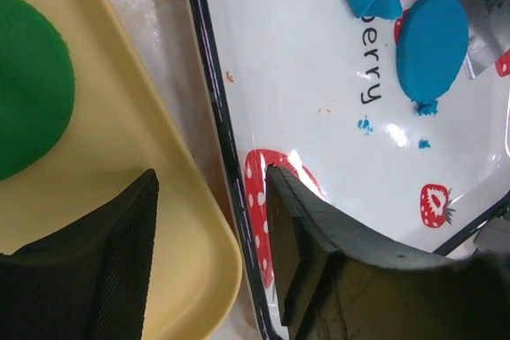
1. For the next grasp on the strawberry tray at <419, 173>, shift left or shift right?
right
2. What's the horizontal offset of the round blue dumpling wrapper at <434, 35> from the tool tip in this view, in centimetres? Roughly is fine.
13 centimetres to the right
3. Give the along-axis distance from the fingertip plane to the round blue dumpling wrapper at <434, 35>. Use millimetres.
~101 millimetres
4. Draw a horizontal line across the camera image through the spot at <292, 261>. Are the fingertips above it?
yes
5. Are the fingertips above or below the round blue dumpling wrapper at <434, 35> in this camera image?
below
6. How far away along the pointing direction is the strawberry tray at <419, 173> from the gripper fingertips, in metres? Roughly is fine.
~0.06 metres
